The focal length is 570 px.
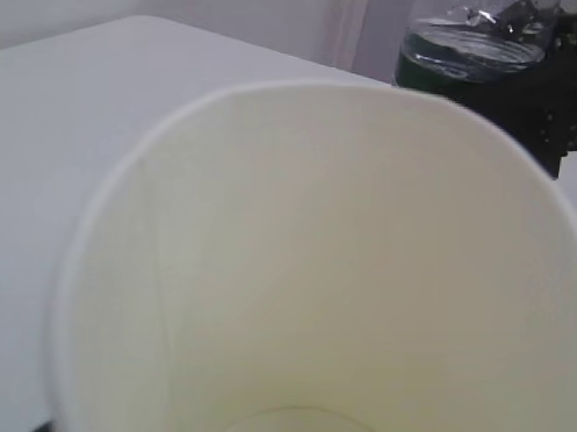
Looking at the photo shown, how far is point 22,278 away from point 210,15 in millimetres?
624

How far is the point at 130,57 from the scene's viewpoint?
51.1 cm

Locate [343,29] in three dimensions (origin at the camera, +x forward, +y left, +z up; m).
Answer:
(1.405, -0.134, 0.458)

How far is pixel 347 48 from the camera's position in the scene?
4.867 ft

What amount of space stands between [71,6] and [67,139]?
0.248 metres

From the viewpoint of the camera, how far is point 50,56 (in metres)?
0.477

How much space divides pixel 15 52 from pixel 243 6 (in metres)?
0.468

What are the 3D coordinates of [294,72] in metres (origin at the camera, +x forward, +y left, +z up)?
(0.565, -0.006, 0.142)

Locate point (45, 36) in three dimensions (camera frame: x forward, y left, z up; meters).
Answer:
(0.532, 0.222, 0.164)

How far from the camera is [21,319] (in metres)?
0.230

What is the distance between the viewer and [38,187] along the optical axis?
12.25 inches

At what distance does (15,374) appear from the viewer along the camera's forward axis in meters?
0.208

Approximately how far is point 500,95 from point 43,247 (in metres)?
0.215

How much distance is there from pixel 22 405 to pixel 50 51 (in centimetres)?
37.0

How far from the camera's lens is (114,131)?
0.381m

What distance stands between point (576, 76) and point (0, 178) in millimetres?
285

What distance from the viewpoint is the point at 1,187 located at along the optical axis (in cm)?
30.5

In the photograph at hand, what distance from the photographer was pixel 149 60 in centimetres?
51.2
